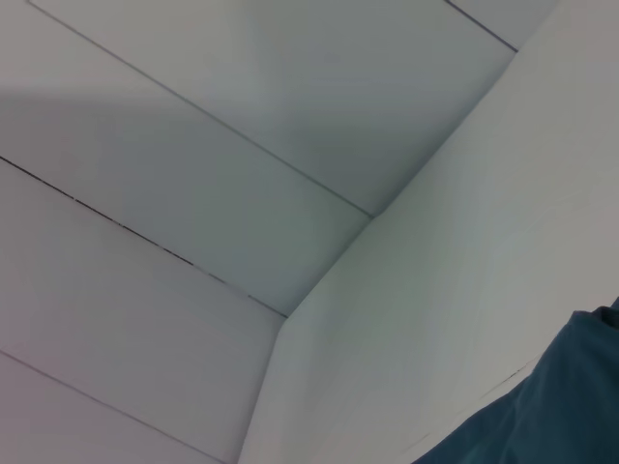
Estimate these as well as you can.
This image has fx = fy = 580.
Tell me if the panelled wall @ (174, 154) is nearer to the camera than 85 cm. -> no
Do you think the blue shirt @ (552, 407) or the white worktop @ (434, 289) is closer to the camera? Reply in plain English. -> Going with the blue shirt.
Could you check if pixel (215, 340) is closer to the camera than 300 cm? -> yes
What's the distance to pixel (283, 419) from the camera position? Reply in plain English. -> It's roughly 98.4 cm from the lens.
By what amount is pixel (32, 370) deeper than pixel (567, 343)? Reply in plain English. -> Around 69.5 cm, I think.
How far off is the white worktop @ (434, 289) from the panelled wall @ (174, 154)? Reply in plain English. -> Somewhere around 63.1 cm.
